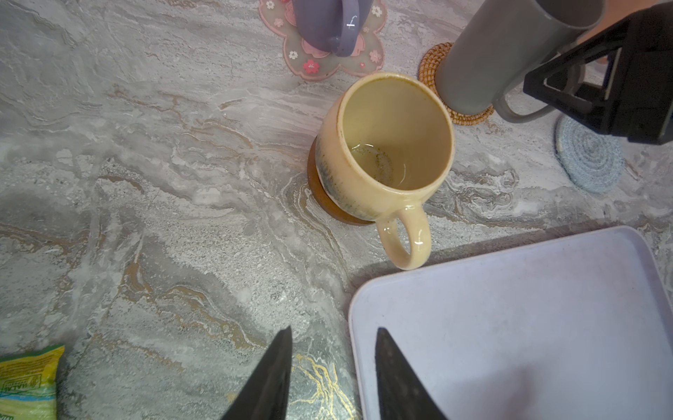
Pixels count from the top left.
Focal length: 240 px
Would you say the tray @ (510, 328) is less than 40 cm from the gripper's fingertips? True or false?
True
